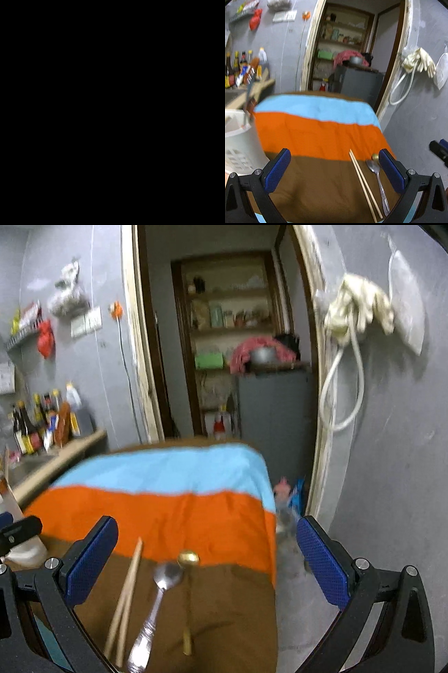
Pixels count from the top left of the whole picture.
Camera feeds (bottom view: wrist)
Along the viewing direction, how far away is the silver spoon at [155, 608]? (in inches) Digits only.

7.0

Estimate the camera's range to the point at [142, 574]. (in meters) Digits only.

0.223

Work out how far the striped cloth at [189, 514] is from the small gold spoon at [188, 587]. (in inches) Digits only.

5.4

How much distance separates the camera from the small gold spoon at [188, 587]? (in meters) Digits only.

0.210

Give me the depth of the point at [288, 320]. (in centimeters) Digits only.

155.1

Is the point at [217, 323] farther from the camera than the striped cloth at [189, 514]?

Yes.

